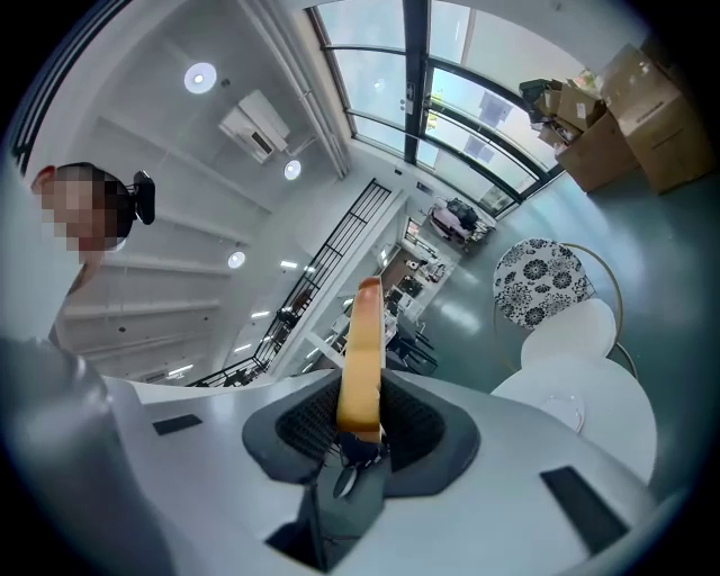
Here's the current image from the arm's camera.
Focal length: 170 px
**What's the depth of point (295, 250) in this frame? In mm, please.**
5741 millimetres, roughly.

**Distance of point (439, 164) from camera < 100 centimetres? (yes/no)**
No

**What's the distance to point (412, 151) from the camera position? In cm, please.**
Roughly 325.3 centimetres.

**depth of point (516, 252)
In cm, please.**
About 56.0 centimetres from the camera.

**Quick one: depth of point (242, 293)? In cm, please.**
It's roughly 581.5 centimetres from the lens.

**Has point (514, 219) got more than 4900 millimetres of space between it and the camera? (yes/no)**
No

